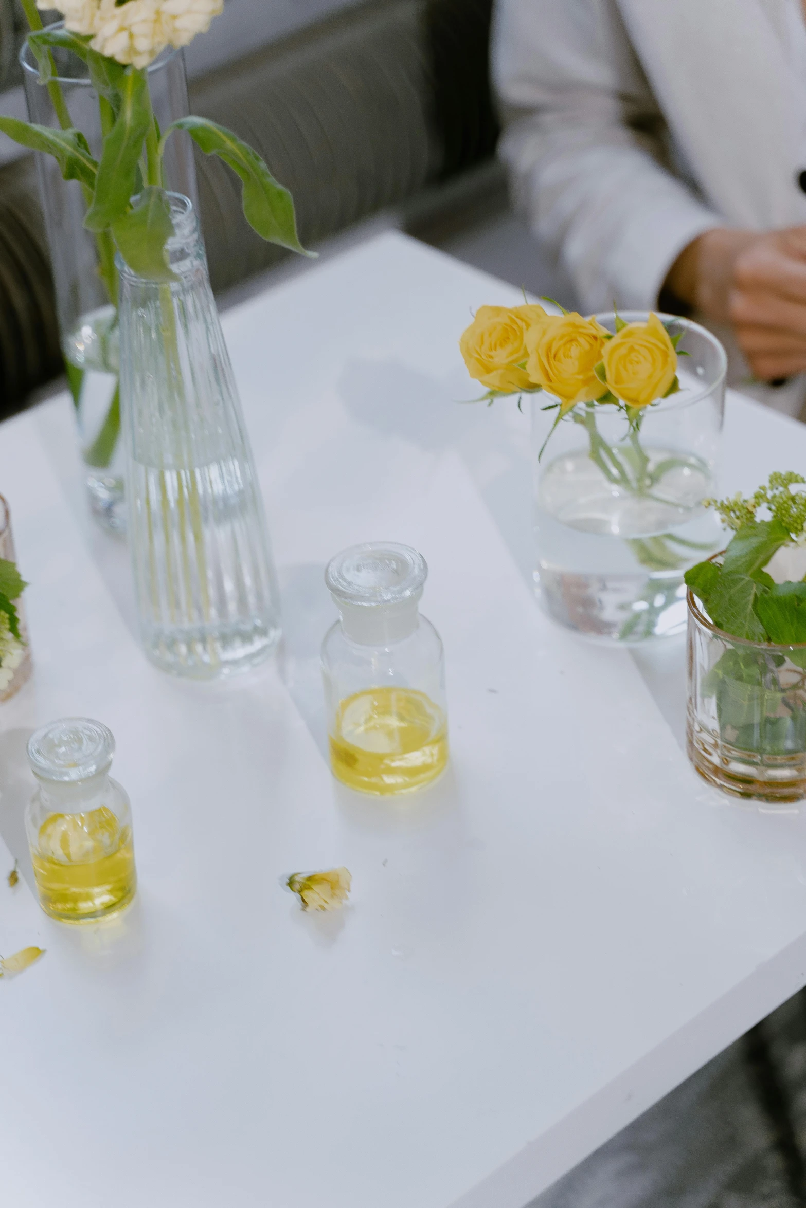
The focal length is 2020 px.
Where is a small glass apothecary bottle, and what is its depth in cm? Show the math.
Pixel: (382, 672)
Opposite edges: (375, 544), (392, 792)
Size in the image = sqrt((392 - 375)^2 + (792 - 544)^2) = 249 px
Actual size ≈ 11.5 cm
Distance = focal length * actual size / size in the image = 2020 * 11.5 / 249 = 93.3 cm
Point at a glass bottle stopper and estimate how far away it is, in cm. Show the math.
Pixel: (377, 591)
Opposite edges: (375, 645), (379, 541)
Size in the image = sqrt((379 - 375)^2 + (645 - 541)^2) = 104 px
Actual size ≈ 4.6 cm
Distance = focal length * actual size / size in the image = 2020 * 4.6 / 104 = 89.3 cm
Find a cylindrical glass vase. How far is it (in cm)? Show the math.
Pixel: (95, 261)
Opposite edges: (59, 22), (95, 515)
Size in the image = sqrt((95 - 59)^2 + (515 - 22)^2) = 494 px
Actual size ≈ 25.4 cm
Distance = focal length * actual size / size in the image = 2020 * 25.4 / 494 = 103.9 cm
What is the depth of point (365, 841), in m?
0.910
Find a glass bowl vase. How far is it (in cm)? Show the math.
Pixel: (628, 498)
Opposite edges: (590, 638), (682, 319)
Size in the image = sqrt((682 - 590)^2 + (638 - 319)^2) = 332 px
Actual size ≈ 16.2 cm
Distance = focal length * actual size / size in the image = 2020 * 16.2 / 332 = 98.6 cm
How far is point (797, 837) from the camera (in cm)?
89.6
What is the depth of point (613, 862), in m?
0.894
